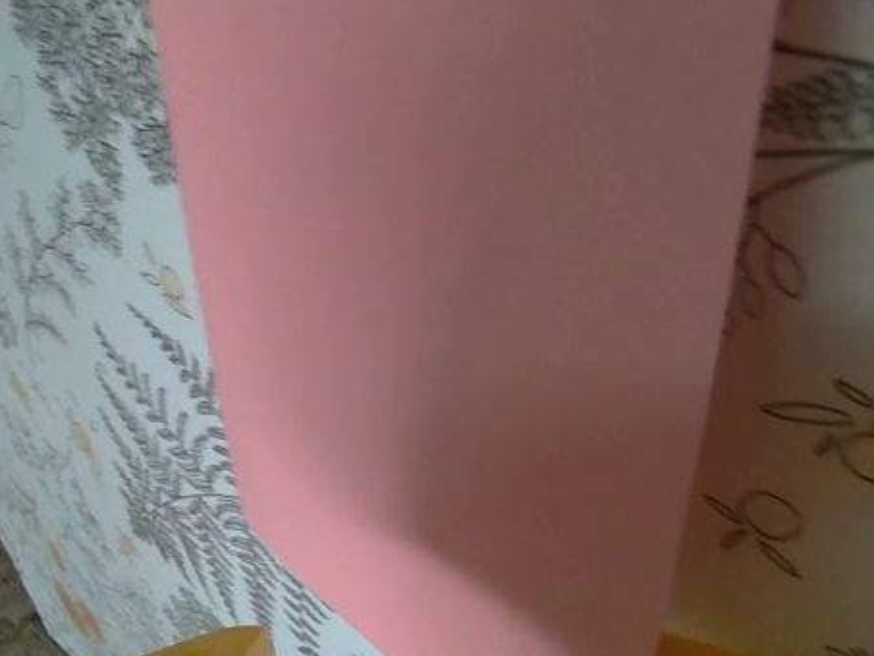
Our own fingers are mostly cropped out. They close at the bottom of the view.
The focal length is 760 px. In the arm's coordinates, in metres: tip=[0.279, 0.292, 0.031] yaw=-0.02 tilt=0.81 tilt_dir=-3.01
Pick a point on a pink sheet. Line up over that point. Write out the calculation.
Pink sheet: at (465, 126)
Where the gripper would land: (478, 612)
Error right in the image ≈ -0.007 m
Error up in the image ≈ 0.060 m
Image right, in the arm's axes = (cos(yaw), sin(yaw)) = (cos(-0.02), sin(-0.02)) = (1.000, -0.020)
Image up, in the arm's axes = (-sin(yaw), cos(yaw)) = (0.020, 1.000)
Move = error right × image right + error up × image up = -0.007 × (1.000, -0.020) + 0.060 × (0.020, 1.000) = (-0.006, 0.060) m
New position = tip + move = (0.279, 0.292) + (-0.006, 0.060) = (0.273, 0.352) m
Distance to move = √((-0.006)² + 0.060²) = 0.060 m
Lined up to begin with (within 0.02 m)? 0.060 ≥ 0.02, so no
